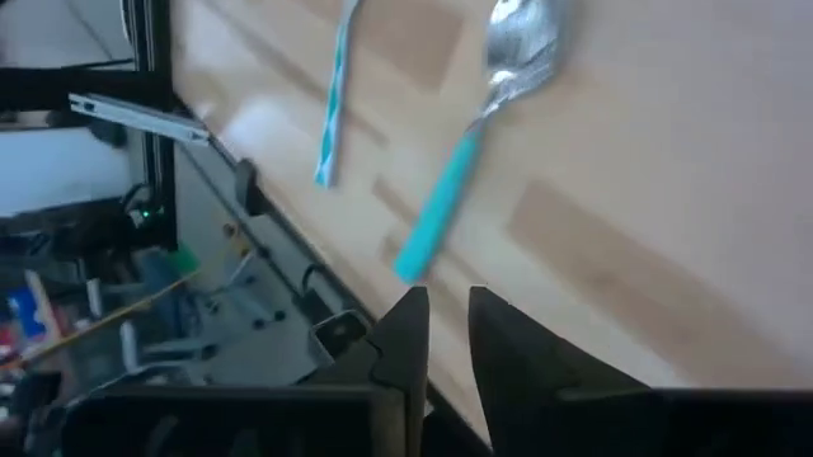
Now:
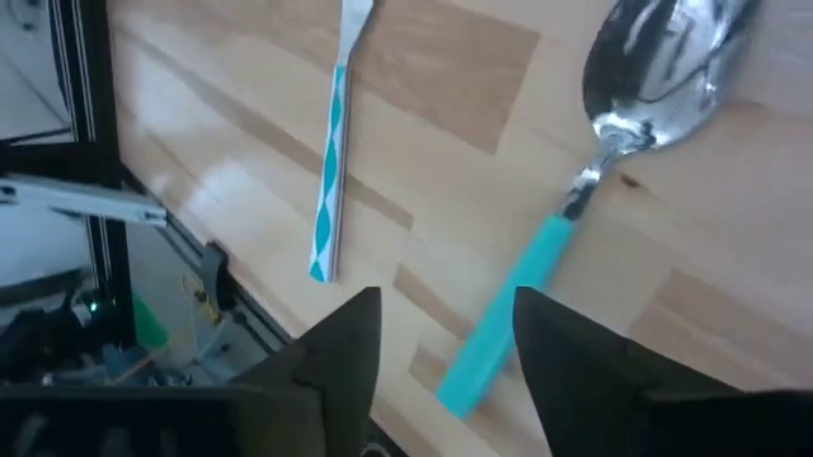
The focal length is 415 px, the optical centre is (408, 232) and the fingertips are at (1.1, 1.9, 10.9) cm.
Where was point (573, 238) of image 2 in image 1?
[477, 155]
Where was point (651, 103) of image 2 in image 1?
[520, 68]
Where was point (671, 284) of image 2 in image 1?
[533, 189]
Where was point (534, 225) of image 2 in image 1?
[456, 145]
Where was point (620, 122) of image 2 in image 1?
[505, 78]
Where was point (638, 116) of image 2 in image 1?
[515, 75]
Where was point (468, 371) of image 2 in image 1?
[414, 251]
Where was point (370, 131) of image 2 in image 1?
[362, 74]
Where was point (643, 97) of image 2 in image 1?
[517, 63]
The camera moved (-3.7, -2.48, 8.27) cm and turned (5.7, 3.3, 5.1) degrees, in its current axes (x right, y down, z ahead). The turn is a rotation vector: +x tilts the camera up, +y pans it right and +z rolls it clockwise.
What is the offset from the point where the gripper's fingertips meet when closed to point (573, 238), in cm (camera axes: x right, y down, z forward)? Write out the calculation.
In image 1: (477, 155)
Lens distortion: small
With the camera's turn undone = (477, 155) rotated by (-5.7, -3.3, -5.1) degrees = (447, 193)
Parallax in x = 447 - 573 = -126 px
Pixels from centre = 447 - 408 = 39 px
Depth = (focal length × move right - pixels from centre × move ahead) / parallax = (415 × (-3.7) - 39 × 8.27) / (-126) = (-1535.5 - 322.53) / (-126) = -1858.03 / (-126) = 14.7 cm
Right of the camera = (x - centre x) × depth / focal length = (573 - 408) × 14.7 / 415 = 5.8 cm
Down from the camera = (y - centre y) × depth / focal length = (238 - 232) × 14.7 / 415 = 0.2 cm
Offset = (right, down, depth) - fingertips = (5.8, 0.2, 14.7) - (1.1, 1.9, 10.9) = (4.7, -1.7, 3.8) cm
If I closed now, would that point be between the fingertips? no
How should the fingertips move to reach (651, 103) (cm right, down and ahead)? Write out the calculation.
In image 1: (520, 68)
Lens distortion: small
With the camera's turn undone = (520, 68) rotated by (-5.7, -3.3, -5.1) degrees = (479, 108)
Parallax in x = 479 - 651 = -172 px
Pixels from centre = 479 - 408 = 71 px
Depth = (focal length × move right - pixels from centre × move ahead) / parallax = (415 × (-3.7) - 71 × 8.27) / (-172) = (-1535.5 - 587.17) / (-172) = -2122.67 / (-172) = 12.3 cm
Right of the camera = (x - centre x) × depth / focal length = (651 - 408) × 12.3 / 415 = 7.2 cm
Down from the camera = (y - centre y) × depth / focal length = (103 - 232) × 12.3 / 415 = -3.8 cm
Offset = (right, down, depth) - fingertips = (7.2, -3.8, 12.3) - (1.1, 1.9, 10.9) = (6.1, -5.7, 1.4) cm
If I closed now, would that point be between the fingertips? no
